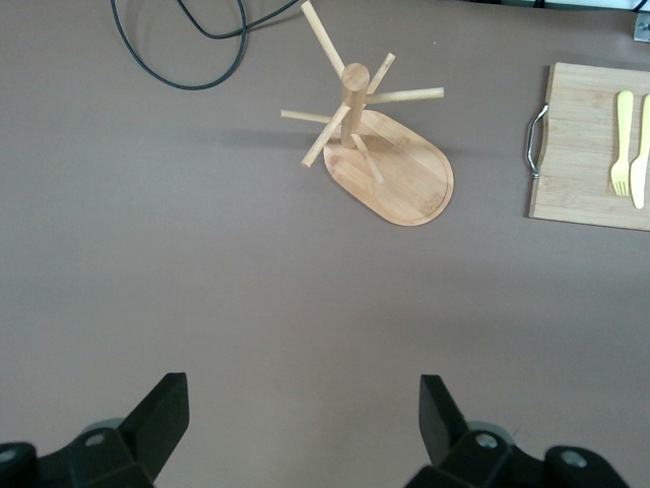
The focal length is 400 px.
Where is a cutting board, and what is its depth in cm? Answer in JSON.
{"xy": [572, 190], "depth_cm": 61.4}
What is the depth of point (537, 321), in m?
0.645
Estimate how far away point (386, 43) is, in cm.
62.0
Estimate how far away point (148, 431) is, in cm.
11.9
